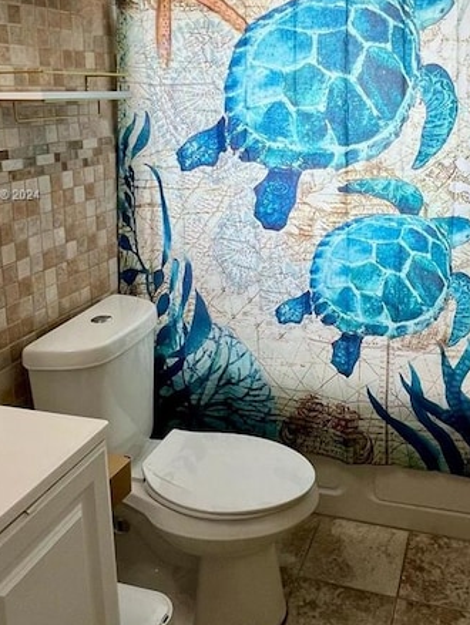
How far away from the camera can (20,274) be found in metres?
1.78

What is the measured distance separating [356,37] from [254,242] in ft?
2.27

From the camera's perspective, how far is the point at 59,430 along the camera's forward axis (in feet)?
4.33

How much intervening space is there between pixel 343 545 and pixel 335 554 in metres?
0.05

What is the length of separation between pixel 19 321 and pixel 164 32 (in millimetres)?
928

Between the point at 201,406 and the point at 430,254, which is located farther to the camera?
the point at 201,406

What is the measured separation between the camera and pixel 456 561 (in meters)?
2.15

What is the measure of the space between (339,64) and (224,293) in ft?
2.65

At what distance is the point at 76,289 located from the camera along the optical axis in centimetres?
201

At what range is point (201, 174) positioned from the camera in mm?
2018

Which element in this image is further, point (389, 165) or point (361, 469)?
point (361, 469)

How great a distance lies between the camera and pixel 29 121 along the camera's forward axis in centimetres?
172

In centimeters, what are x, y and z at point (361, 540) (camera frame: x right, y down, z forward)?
(42, 72, 226)

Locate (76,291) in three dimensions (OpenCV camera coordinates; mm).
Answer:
(-458, -74, 2007)

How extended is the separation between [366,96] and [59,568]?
1.32 metres

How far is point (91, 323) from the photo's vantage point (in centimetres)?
190

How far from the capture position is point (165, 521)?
1801 mm

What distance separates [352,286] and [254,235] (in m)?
0.34

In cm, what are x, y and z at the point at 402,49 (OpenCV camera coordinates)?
(46, -72, 169)

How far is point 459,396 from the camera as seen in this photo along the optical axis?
2.00 meters

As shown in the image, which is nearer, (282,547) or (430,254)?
(430,254)
